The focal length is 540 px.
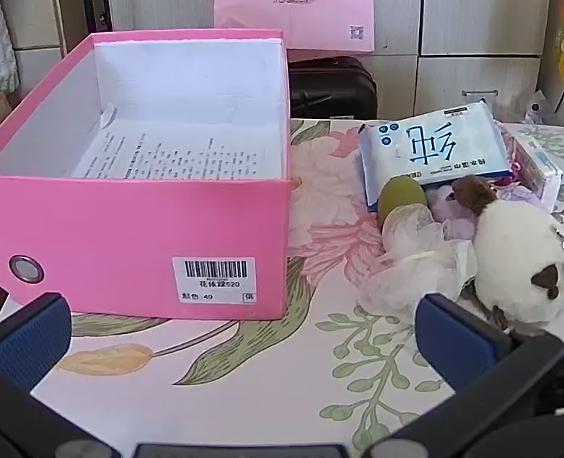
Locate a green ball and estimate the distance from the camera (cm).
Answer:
[401, 197], 41.0 cm

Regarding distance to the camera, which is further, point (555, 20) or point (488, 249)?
point (555, 20)

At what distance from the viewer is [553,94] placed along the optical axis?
119.0cm

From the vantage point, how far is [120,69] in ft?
1.727

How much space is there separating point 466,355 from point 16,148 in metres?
0.354

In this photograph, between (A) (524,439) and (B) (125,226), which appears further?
(B) (125,226)

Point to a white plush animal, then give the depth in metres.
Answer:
(524, 265), 0.320 metres

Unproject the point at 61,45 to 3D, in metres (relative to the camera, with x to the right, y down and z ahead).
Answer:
(-0.551, -0.456, 1.216)

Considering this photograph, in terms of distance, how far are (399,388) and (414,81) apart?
3.455ft

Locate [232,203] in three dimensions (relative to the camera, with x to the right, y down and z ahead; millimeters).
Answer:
(-27, -14, 291)

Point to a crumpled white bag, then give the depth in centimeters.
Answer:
[412,269], 34.4 centimeters

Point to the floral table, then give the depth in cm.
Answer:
(268,368), 32.0 cm

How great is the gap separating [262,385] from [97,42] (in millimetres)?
389

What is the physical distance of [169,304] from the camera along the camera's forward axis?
34.0 centimetres

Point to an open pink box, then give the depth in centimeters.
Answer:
(130,232), 30.4 centimeters

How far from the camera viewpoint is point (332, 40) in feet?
3.244

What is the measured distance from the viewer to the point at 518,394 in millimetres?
76

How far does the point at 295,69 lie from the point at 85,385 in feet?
2.806

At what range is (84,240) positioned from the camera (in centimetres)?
30.9

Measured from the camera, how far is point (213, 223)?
29.9 cm

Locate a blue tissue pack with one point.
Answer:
(434, 150)

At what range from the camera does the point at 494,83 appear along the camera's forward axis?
1.246 meters

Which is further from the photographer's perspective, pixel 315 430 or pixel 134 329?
pixel 134 329
